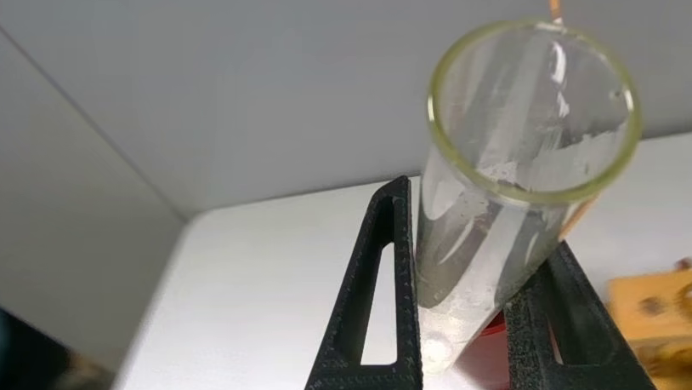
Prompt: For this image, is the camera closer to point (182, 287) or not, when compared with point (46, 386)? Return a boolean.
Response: true

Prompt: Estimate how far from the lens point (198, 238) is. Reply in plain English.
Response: I'd estimate 22.7 in.

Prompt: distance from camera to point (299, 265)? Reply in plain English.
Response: 19.3 in.

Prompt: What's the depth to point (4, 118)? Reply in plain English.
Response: 21.8 in from the camera.

